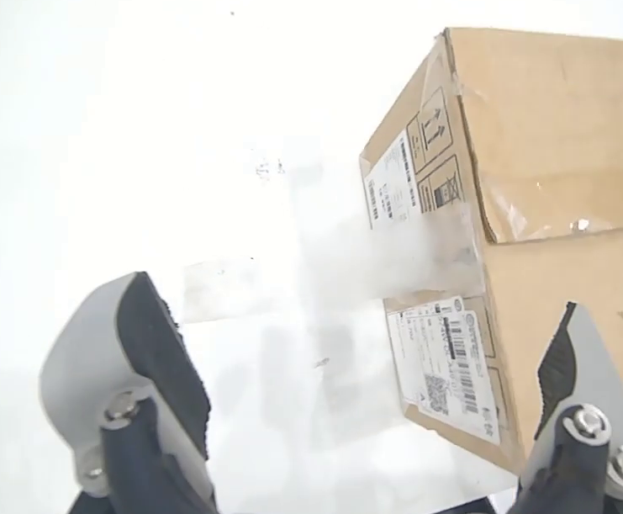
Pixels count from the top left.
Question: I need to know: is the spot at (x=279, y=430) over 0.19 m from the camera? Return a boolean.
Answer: True

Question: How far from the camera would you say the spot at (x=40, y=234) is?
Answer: ~31.1 cm

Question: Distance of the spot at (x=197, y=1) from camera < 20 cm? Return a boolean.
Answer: False

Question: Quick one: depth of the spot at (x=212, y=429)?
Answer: ~31.0 cm

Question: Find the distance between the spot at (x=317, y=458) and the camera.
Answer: ~32.1 cm

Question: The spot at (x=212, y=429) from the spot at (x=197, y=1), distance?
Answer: ~35.3 cm

